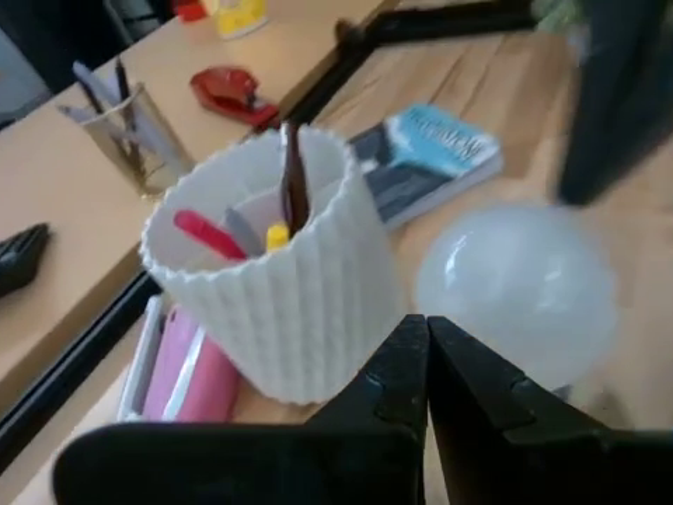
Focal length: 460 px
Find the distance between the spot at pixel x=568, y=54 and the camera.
The spot at pixel x=568, y=54 sits about 0.454 m away.
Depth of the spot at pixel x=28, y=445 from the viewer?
It's 0.334 m away.
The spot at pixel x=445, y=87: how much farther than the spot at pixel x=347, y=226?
Looks like 0.285 m.
